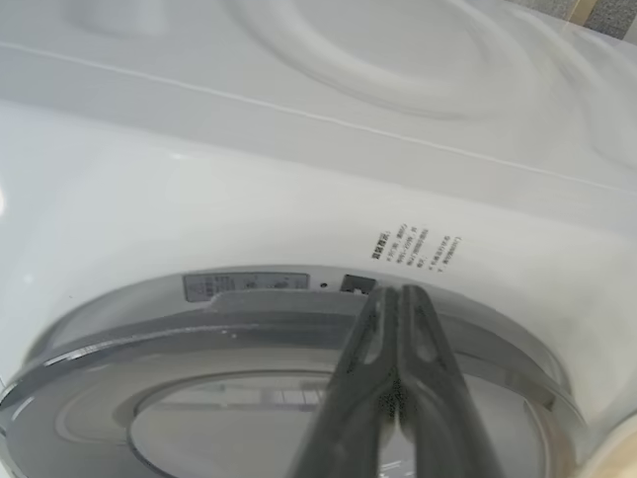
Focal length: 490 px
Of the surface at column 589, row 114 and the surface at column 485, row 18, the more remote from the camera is the surface at column 485, row 18.
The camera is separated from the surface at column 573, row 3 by 87.7 cm.
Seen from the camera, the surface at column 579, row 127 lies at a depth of 38.1 cm.
